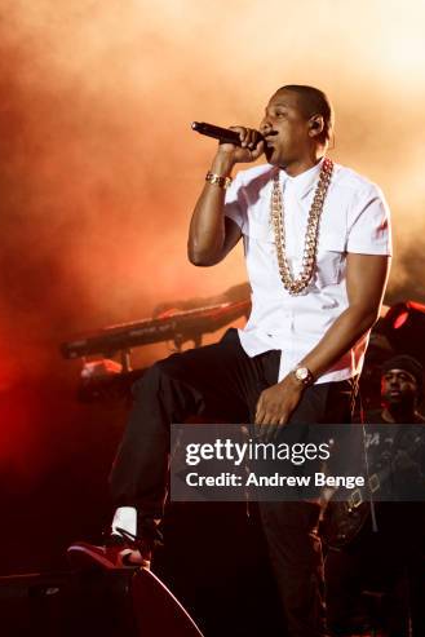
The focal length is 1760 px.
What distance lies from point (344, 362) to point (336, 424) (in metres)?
0.19

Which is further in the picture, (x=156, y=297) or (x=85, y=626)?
(x=156, y=297)

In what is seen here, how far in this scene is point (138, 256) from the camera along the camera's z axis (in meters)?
8.52

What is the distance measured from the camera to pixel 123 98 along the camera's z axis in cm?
847

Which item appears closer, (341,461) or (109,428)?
(341,461)

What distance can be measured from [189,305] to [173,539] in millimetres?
1315

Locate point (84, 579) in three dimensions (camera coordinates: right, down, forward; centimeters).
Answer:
(-31, 63, 426)

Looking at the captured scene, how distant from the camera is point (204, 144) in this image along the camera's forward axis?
877 centimetres

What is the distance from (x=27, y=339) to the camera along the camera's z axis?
8.35 meters

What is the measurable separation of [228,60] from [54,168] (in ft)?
3.47

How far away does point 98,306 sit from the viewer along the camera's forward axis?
8413 millimetres

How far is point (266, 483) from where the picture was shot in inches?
188

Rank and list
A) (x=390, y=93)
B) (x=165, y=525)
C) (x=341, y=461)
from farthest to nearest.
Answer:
(x=390, y=93) → (x=165, y=525) → (x=341, y=461)

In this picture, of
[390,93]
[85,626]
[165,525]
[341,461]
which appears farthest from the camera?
[390,93]

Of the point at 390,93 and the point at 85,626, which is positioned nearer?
the point at 85,626

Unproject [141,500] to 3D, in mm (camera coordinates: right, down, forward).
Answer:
(-181, 464, 4495)

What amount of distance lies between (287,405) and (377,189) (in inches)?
30.3

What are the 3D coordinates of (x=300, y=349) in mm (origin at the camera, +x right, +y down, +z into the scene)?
(244, 86, 4896)

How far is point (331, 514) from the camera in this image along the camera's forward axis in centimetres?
836

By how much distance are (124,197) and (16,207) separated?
543 millimetres

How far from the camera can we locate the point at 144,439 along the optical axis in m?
4.57

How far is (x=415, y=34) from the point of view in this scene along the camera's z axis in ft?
30.1

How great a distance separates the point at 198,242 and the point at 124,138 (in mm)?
3612
